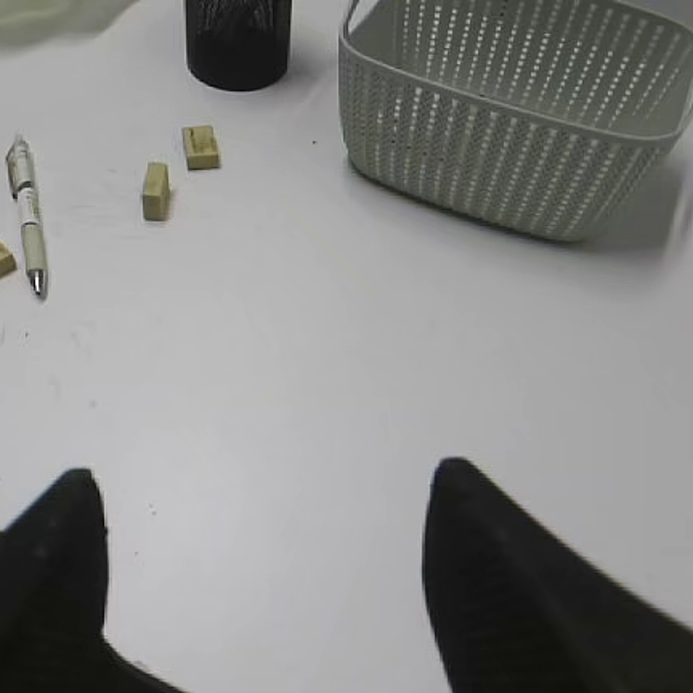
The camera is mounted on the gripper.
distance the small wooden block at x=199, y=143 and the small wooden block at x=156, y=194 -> About 6.7 centimeters.
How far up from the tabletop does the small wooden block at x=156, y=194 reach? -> About 2.0 centimeters.
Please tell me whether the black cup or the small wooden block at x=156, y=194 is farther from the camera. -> The black cup.
